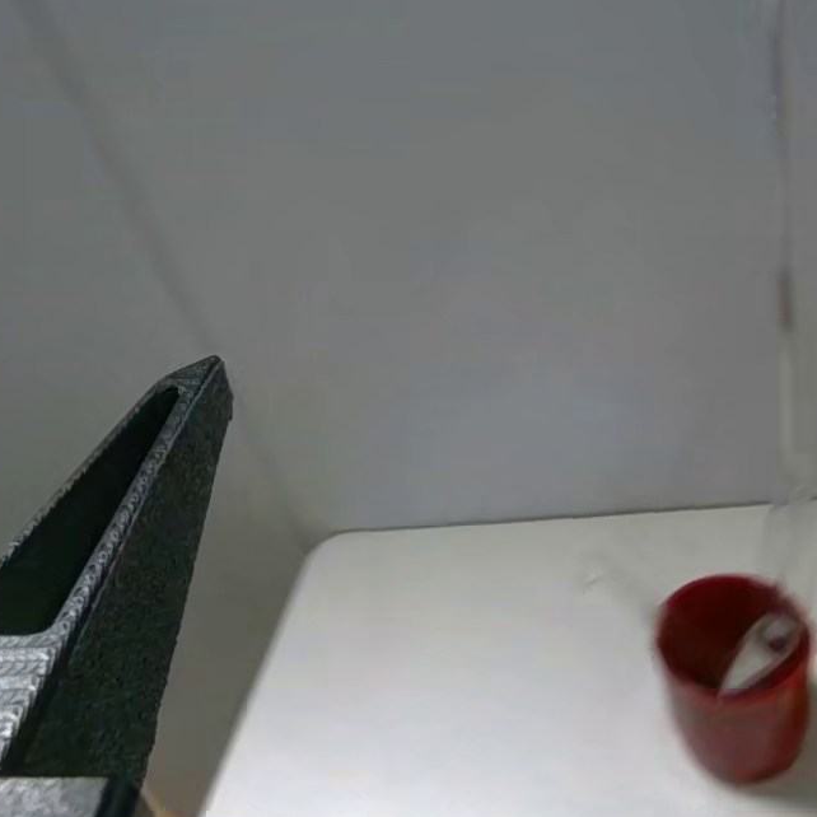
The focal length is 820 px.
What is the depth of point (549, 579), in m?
0.62
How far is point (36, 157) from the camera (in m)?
0.53
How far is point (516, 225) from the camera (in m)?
0.51
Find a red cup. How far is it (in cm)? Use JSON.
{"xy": [742, 727], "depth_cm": 41.6}
